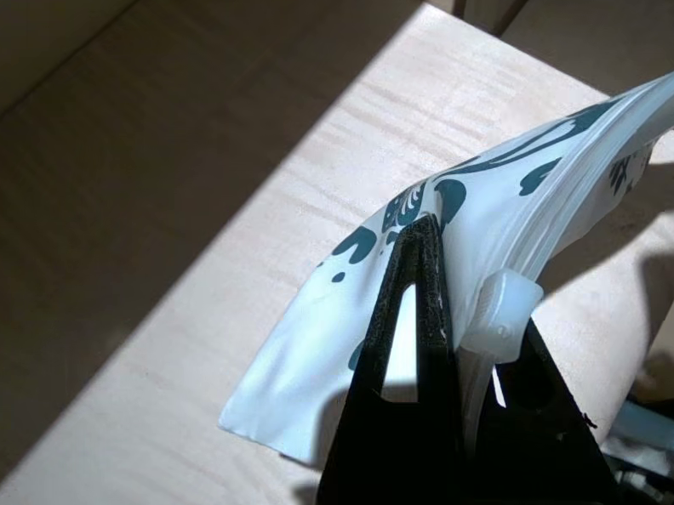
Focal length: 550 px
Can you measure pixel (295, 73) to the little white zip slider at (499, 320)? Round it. Close to 27 centimetres.
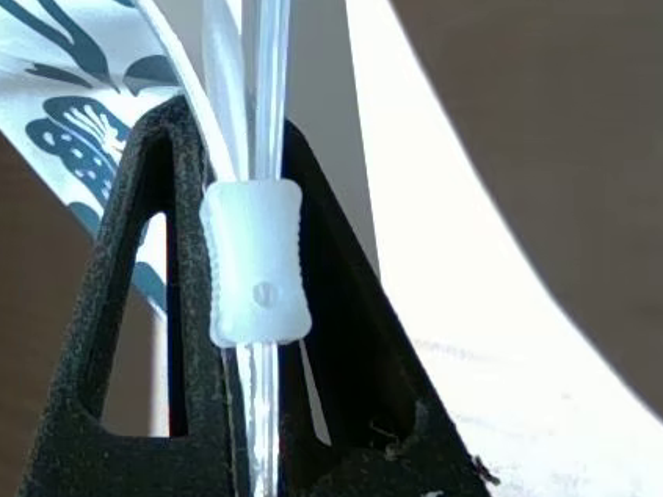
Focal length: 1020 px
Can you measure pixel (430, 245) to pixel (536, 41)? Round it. Close to 6 centimetres.
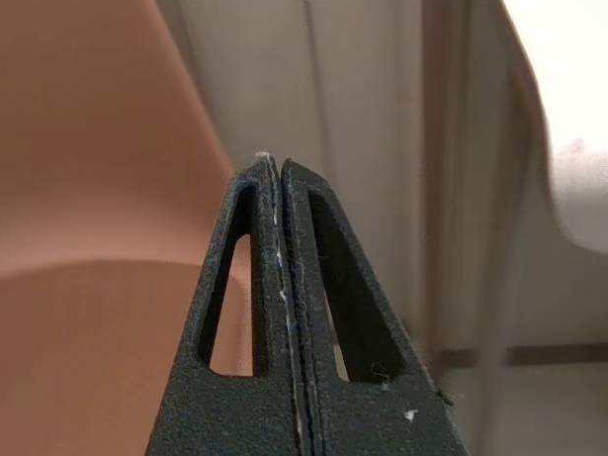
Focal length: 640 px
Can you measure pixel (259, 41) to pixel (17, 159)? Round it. Close to 23 centimetres.
